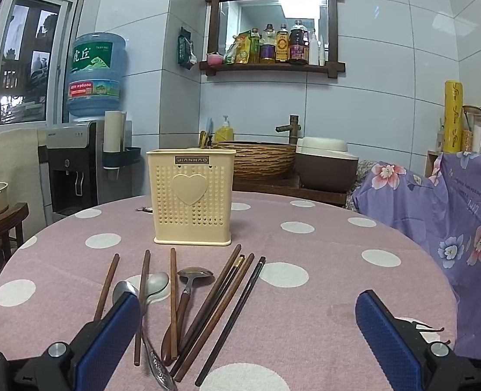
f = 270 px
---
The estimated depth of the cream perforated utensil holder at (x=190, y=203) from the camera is 42 cm.
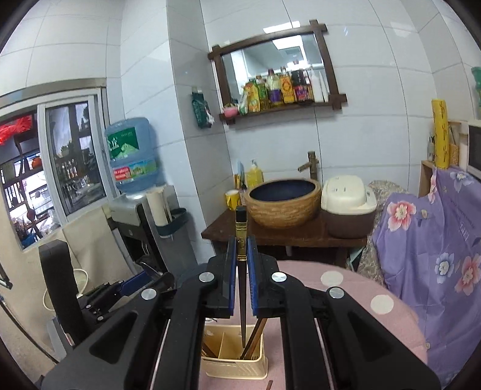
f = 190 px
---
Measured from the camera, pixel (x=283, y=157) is 109 cm away.
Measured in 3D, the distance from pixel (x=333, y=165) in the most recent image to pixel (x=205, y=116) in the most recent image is 76 cm.
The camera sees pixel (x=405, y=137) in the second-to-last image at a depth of 118 cm.
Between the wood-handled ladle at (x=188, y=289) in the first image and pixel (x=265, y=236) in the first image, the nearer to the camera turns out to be the wood-handled ladle at (x=188, y=289) in the first image.
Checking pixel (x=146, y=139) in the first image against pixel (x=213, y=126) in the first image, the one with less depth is pixel (x=146, y=139) in the first image.
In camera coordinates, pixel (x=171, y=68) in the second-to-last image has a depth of 112 cm.
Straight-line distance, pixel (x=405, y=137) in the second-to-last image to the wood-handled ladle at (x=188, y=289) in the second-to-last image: 134 cm.
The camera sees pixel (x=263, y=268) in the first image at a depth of 36 cm.
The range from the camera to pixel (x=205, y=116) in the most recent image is 91 cm.
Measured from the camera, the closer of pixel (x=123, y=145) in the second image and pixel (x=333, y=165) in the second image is pixel (x=123, y=145) in the second image.
